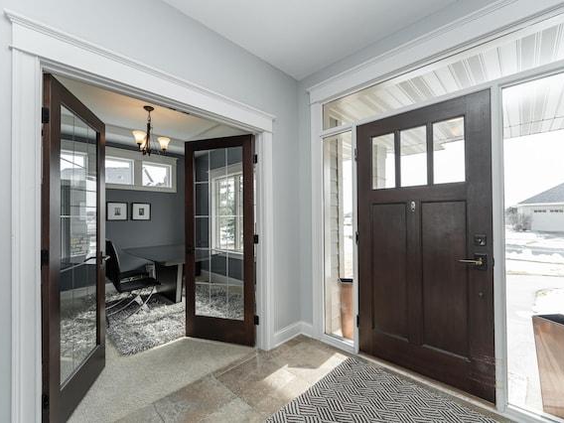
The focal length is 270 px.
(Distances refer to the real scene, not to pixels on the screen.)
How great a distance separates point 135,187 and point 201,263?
10.2ft

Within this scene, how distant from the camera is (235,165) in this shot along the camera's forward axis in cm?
277

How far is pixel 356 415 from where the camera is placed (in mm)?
1767

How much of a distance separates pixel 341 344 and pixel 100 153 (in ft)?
9.30

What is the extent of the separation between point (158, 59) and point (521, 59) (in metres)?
2.47

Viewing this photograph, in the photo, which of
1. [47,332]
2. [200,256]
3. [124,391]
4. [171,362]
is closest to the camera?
[47,332]

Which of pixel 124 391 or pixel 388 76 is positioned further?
pixel 388 76

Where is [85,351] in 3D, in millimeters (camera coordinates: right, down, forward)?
(-1496, 1063, 1966)

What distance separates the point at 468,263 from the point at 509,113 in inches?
41.8

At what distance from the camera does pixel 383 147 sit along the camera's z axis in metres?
2.42

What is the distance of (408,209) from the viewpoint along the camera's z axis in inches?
88.6

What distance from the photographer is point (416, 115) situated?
2.21 meters

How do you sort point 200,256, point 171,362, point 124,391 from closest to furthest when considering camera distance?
1. point 124,391
2. point 171,362
3. point 200,256

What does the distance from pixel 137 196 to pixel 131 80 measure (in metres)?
3.90

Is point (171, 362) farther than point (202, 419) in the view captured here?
Yes

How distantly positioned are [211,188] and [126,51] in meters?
1.39

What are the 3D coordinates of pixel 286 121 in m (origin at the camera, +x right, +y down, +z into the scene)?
(0.04, -0.99, 2.93)

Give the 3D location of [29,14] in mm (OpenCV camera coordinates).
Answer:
(-1353, -1053, 1369)

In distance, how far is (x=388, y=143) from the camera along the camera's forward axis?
7.82 feet

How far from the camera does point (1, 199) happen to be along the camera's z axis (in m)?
1.29

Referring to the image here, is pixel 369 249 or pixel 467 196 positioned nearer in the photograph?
pixel 467 196

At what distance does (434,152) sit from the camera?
213cm

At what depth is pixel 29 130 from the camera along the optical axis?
1371 mm
